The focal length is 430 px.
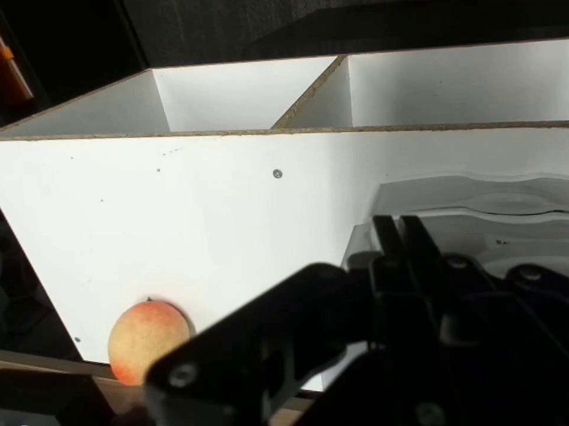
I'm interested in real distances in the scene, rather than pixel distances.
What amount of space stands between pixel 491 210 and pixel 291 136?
5.97 inches

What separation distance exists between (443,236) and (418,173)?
10.7 cm

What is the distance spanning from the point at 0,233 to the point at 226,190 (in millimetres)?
1325

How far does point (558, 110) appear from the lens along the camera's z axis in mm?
522

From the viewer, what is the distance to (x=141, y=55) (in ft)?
3.933

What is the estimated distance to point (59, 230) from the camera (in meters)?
0.452

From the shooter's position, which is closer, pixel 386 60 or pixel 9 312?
pixel 386 60

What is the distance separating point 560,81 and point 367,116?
0.792 feet

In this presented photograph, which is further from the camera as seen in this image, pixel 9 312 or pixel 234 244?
pixel 9 312

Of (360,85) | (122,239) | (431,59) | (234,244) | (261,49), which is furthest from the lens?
(261,49)

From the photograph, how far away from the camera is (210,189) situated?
37.2 centimetres

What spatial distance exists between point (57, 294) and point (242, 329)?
0.480m

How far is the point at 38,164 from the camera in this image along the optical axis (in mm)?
416

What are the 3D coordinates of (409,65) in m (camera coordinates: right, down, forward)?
(0.161, -0.190, 0.549)

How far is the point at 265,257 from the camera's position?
391 mm

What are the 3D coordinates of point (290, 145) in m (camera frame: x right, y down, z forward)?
(0.005, -0.051, 0.329)

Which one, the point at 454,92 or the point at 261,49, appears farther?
the point at 261,49

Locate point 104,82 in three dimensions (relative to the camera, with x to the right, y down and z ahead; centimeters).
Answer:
(-42.8, -31.2, 107.8)

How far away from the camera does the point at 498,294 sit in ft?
0.330

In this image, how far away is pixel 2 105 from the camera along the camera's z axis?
0.858 metres

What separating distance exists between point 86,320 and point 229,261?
220 mm

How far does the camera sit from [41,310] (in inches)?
69.15

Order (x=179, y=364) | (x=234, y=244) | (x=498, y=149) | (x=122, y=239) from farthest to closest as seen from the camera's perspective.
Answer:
(x=122, y=239) → (x=234, y=244) → (x=498, y=149) → (x=179, y=364)
